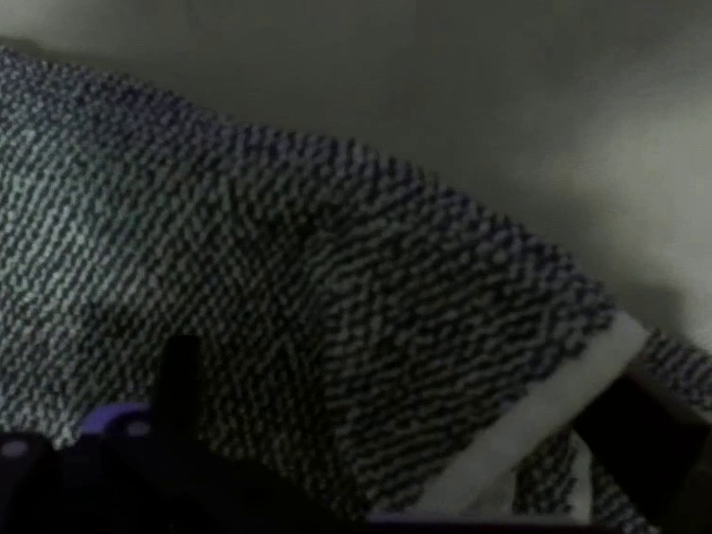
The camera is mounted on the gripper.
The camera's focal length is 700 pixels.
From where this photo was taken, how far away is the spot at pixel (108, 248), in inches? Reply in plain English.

The spot at pixel (108, 248) sits about 6.0 inches away.

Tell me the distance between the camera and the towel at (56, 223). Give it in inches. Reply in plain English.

About 6.1 inches.

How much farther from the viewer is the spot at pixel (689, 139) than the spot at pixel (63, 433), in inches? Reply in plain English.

2.1 inches more distance.

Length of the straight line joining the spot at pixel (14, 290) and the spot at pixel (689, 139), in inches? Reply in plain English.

approx 7.5 inches

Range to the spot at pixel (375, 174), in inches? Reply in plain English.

Close to 5.4 inches.

